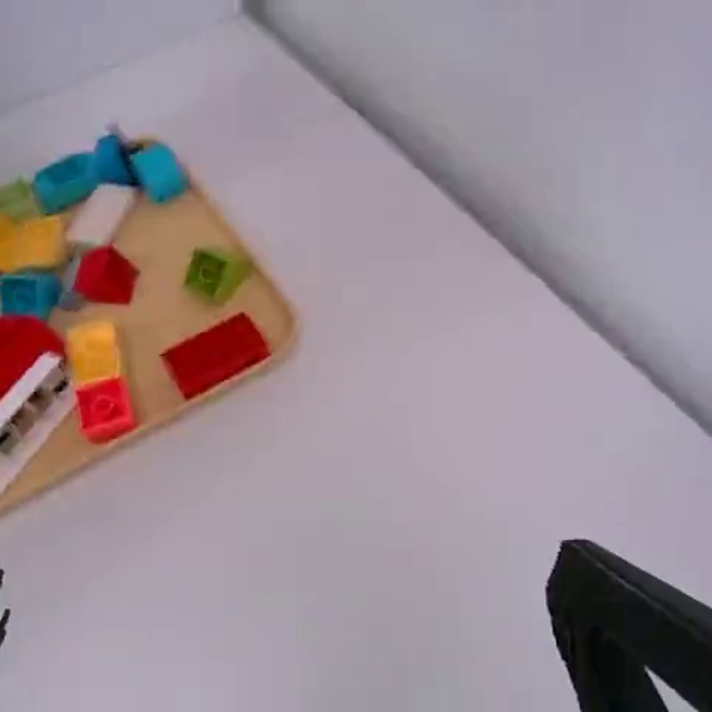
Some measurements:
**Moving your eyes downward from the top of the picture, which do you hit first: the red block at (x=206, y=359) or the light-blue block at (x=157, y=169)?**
The light-blue block

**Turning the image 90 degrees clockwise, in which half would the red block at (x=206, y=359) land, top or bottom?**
Top

